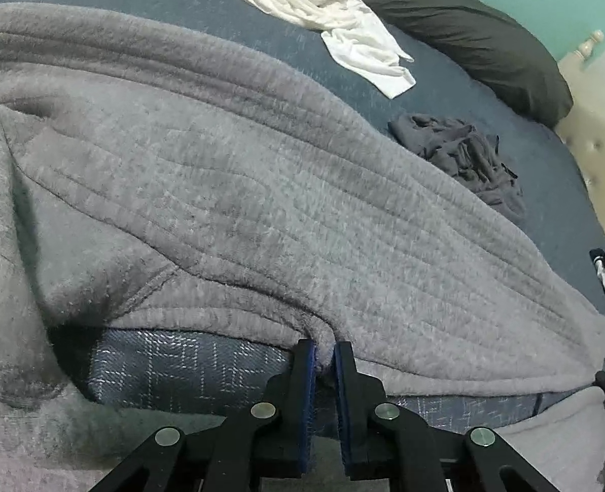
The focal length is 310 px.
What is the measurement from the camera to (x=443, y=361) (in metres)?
0.15

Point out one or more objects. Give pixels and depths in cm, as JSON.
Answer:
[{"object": "grey fleece garment", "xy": [230, 184], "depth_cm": 13.6}]

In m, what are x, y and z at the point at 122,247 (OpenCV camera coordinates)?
(-0.068, 0.000, 0.104)

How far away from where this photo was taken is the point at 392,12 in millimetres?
588

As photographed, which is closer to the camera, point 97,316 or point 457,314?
point 97,316

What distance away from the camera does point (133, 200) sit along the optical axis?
0.11 meters

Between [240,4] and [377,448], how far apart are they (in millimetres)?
467

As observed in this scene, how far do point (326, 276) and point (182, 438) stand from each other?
3.79 inches

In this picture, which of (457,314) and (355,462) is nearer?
(355,462)

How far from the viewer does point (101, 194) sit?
108 mm

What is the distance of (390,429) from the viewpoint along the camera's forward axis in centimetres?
6.7

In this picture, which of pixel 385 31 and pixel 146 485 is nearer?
pixel 146 485

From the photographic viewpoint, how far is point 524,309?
0.22 metres

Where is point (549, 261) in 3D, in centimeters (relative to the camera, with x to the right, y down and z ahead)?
(32.7, 1.5, 32.1)

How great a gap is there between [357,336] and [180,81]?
178 millimetres

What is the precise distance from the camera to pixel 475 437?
0.06 m

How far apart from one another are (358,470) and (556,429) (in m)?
0.25

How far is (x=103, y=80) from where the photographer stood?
0.14m
